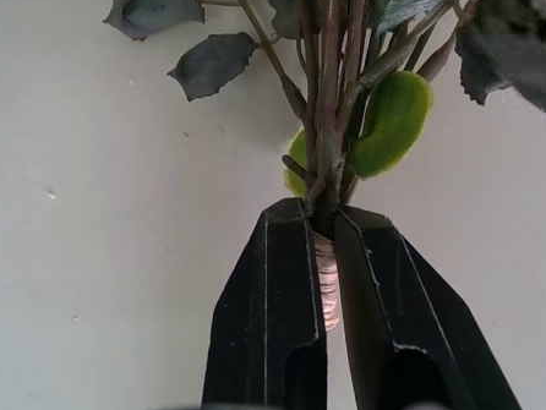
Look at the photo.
What's the range from the camera to point (448, 343)?
A: 12.7 cm B: 6.3 cm C: 3.2 cm D: 1.6 cm

B

nearer the camera? point (15, 17) or point (473, 349)
A: point (473, 349) B: point (15, 17)

A

What's the distance to point (141, 294) from the camera position?
A: 3.8 cm B: 7.5 cm C: 2.0 cm D: 14.6 cm

D

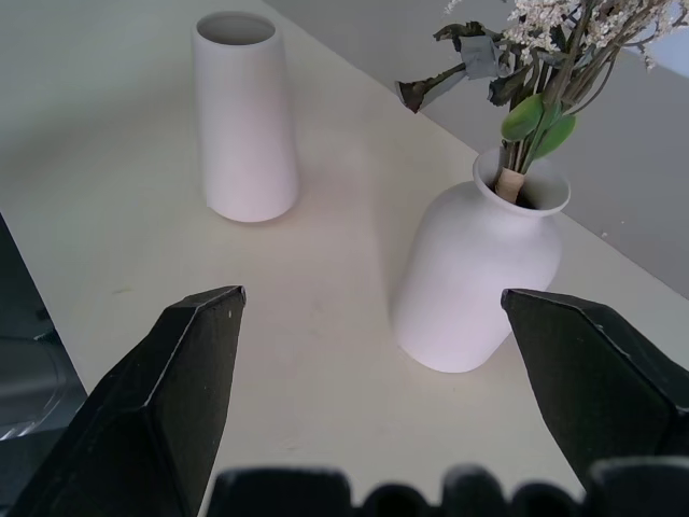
What's the range from the camera to point (50, 414)?
A: 64.2 cm B: 42.0 cm C: 27.4 cm

B

What's the distance to point (124, 280) from the camera position?
A: 61.4 cm B: 30.8 cm C: 15.5 cm

B

